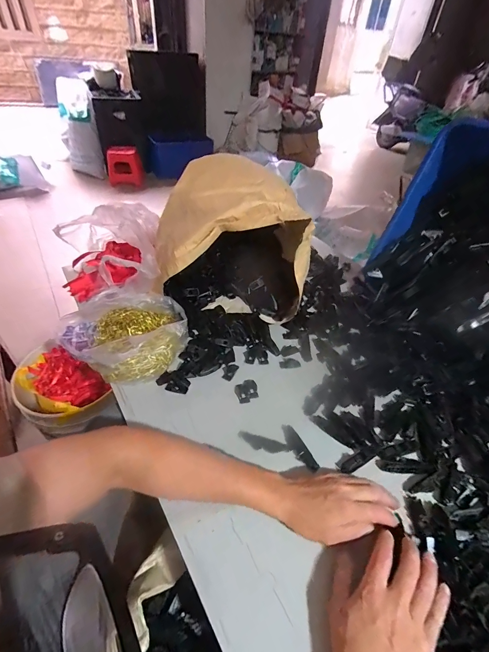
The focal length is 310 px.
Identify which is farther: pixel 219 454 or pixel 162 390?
pixel 162 390

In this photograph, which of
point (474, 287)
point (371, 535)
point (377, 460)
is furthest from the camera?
point (474, 287)

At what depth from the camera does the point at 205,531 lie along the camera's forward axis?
0.428m

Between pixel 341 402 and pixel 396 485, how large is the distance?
158 millimetres

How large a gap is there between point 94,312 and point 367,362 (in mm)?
581

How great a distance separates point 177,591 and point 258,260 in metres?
0.642

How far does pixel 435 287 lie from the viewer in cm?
73.8

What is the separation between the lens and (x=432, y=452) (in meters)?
0.528

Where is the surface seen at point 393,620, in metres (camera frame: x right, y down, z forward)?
(0.158, 0.312, 0.326)

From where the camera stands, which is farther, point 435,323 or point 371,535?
point 435,323

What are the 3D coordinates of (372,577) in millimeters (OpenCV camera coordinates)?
(147, 291, 355)

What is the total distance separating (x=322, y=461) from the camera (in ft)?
1.669

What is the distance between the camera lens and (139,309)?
0.630 metres

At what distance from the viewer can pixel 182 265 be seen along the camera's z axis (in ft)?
2.071

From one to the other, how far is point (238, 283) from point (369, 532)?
1.744ft

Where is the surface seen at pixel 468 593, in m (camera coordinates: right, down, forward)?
(0.269, 0.322, 0.369)

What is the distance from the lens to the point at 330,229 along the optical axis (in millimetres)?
2019

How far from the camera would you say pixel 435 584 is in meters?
0.352

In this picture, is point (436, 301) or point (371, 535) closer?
point (371, 535)

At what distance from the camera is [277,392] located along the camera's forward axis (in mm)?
603

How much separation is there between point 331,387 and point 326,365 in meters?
0.061

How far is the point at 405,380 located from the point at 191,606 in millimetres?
545

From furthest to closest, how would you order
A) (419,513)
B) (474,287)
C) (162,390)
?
(474,287), (162,390), (419,513)
